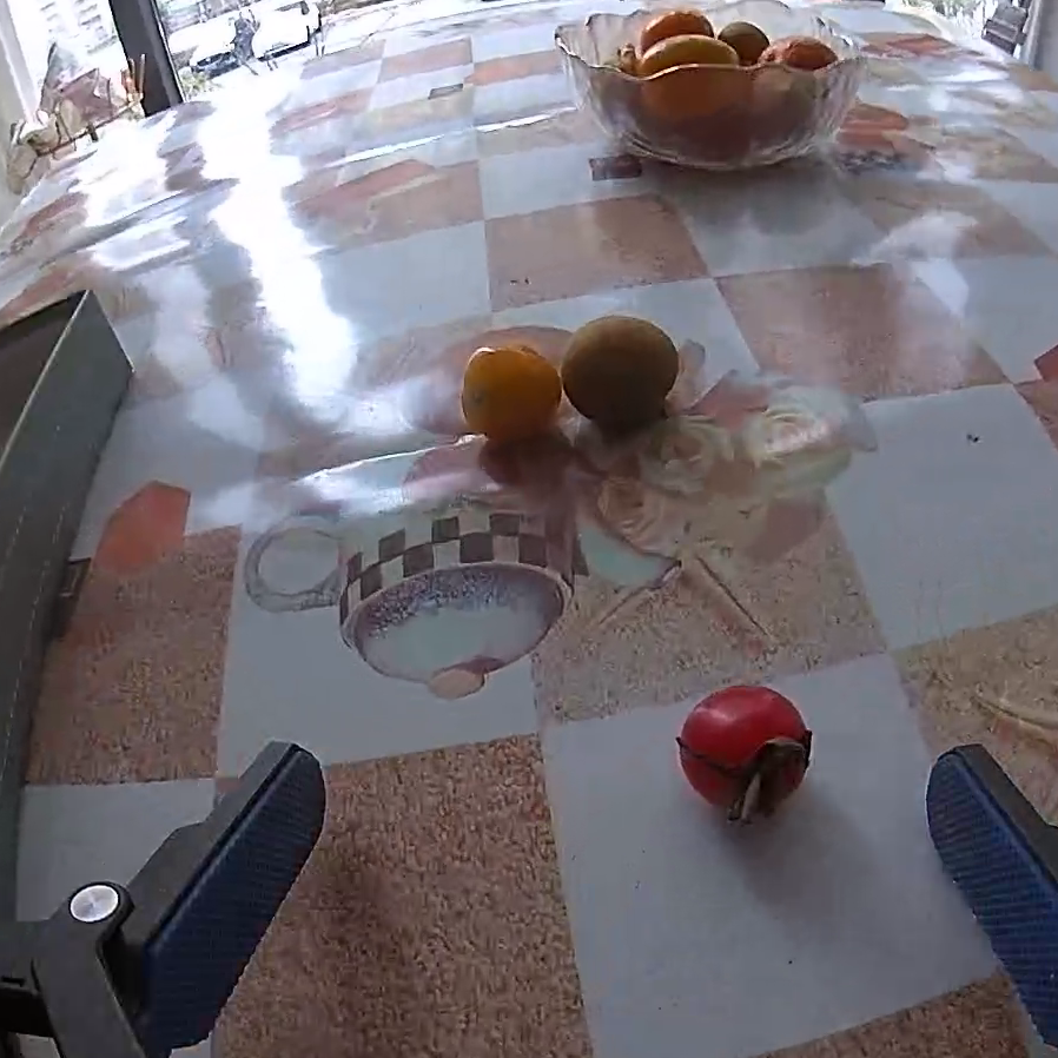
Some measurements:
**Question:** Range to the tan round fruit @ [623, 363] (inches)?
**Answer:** 6.2 inches

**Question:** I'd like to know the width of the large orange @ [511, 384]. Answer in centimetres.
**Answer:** 2.3 centimetres

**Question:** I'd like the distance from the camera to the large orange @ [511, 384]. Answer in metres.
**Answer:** 0.157 metres

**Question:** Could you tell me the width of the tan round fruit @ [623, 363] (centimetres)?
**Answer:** 2.5 centimetres

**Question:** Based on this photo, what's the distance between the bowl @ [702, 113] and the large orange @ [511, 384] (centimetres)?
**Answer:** 14.6 centimetres

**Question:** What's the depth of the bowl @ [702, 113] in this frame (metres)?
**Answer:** 0.226 metres

